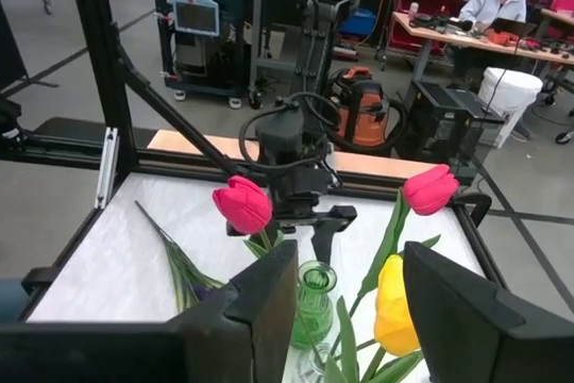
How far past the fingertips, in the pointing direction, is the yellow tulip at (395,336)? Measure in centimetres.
6 cm

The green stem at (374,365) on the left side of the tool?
No

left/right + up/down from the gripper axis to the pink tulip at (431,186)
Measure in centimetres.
Right: 8 cm; down: 4 cm

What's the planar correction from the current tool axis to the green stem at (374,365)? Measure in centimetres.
Right: 3 cm; down: 14 cm

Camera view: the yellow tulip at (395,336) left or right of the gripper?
Right

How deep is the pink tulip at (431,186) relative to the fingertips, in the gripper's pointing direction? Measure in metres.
0.18 m

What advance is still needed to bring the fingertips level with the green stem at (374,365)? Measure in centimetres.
8 cm

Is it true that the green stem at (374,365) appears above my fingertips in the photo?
No

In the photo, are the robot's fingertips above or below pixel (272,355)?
Above

